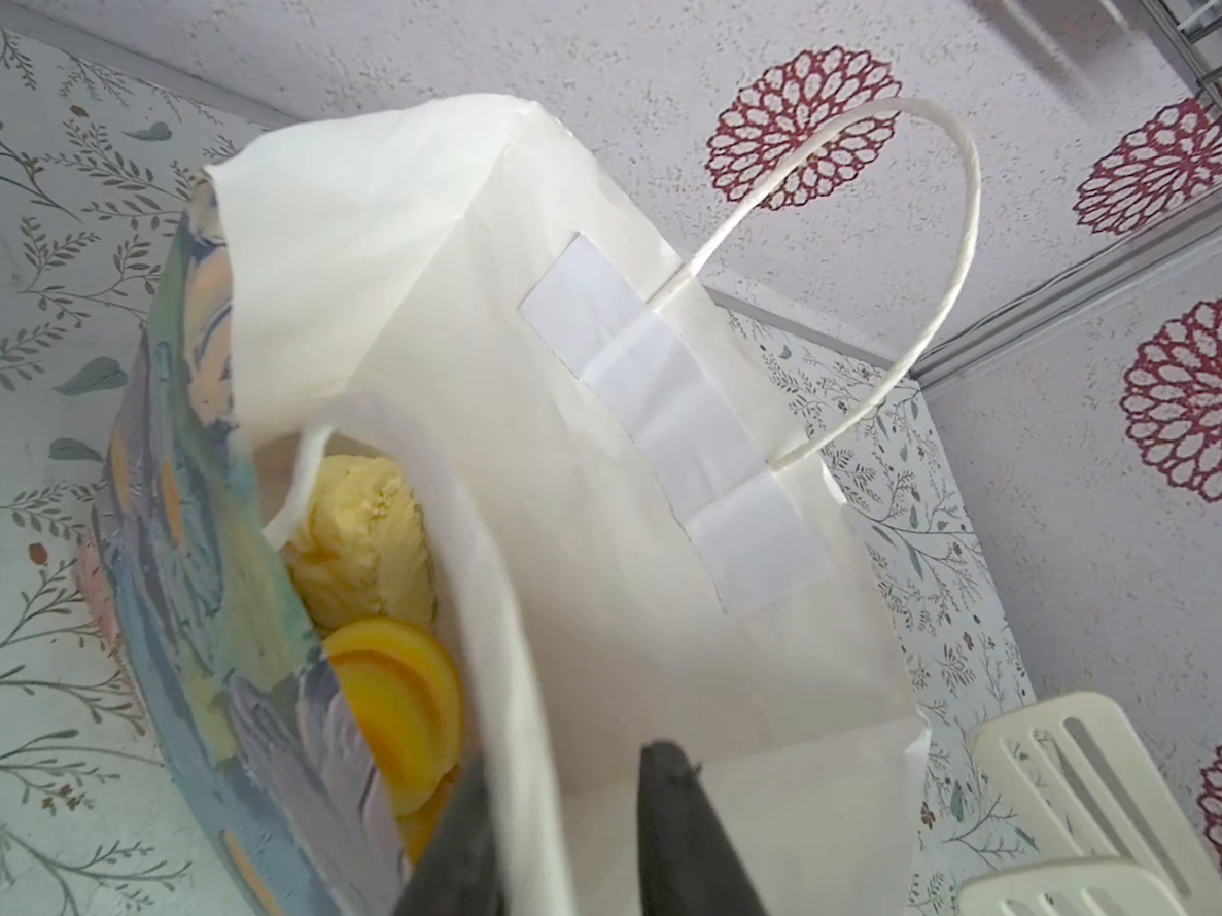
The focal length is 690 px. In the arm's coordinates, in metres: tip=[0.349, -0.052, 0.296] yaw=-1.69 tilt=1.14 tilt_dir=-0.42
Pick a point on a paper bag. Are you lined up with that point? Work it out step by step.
Paper bag: pixel (611, 438)
Spot straight below the gripper: (200, 857)
Offset right in the image ≈ 0.076 m
Offset up in the image ≈ 0.120 m
Image right, in the arm's axes = (cos(yaw), sin(yaw)) = (cos(-1.69), sin(-1.69)) = (-0.119, -0.993)
Image up, in the arm's axes = (-sin(yaw), cos(yaw)) = (0.993, -0.119)
Move = offset right × image right + offset up × image up = 0.076 × (-0.119, -0.993) + 0.120 × (0.993, -0.119) = (0.110, -0.090) m
Target = tip + move = (0.349, -0.052) + (0.110, -0.090) = (0.459, -0.142) m
Distance to move = √(0.110² + (-0.090)²) = 0.142 m
Lined up (within 0.02 m)? 0.142 ≥ 0.02, so no
